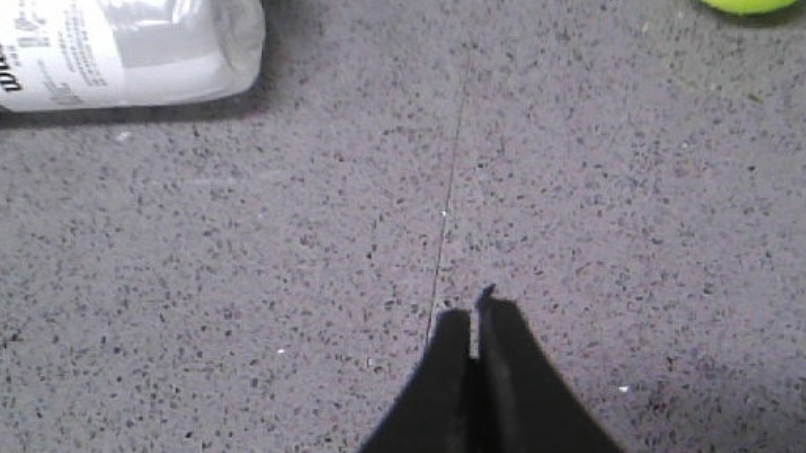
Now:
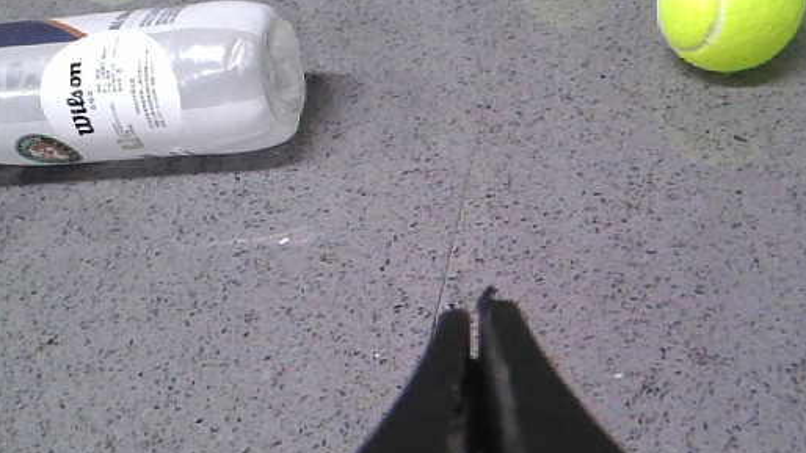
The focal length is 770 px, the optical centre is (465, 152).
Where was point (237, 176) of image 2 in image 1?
[195, 130]
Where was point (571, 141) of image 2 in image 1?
[569, 96]
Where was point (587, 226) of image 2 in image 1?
[589, 207]
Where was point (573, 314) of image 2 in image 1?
[575, 316]
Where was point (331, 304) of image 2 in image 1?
[317, 299]
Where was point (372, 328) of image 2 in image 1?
[363, 329]
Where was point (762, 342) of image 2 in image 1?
[772, 353]
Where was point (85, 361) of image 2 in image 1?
[56, 362]
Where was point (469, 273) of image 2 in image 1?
[464, 263]
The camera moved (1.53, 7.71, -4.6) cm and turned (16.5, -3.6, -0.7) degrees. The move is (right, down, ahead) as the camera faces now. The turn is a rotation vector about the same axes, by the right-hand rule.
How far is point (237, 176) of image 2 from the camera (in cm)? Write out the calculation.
Same point in image 1: (195, 130)
Lens distortion: small
With the camera's turn undone = (195, 130) rotated by (-16.5, 3.6, 0.7) degrees = (239, 351)
Shift in y = 351 - 176 = 175 px
Pixels from centre = 351 - 152 = 199 px
Depth = (focal length × move down - pixels from centre × move ahead) / shift = (770 × 7.71 - 199 × (-4.6)) / 175 = (5936.7 - (-915.4)) / 175 = 6852.1 / 175 = 39.2 cm
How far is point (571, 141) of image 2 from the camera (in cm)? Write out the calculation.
Same point in image 1: (569, 96)
Lens distortion: small
With the camera's turn undone = (569, 96) rotated by (-16.5, 3.6, 0.7) degrees = (621, 323)
Shift in y = 323 - 141 = 182 px
Pixels from centre = 323 - 152 = 171 px
Depth = (focal length × move down - pixels from centre × move ahead) / shift = (770 × 7.71 - 171 × (-4.6)) / 182 = (5936.7 - (-786.6)) / 182 = 6723.3 / 182 = 36.9 cm
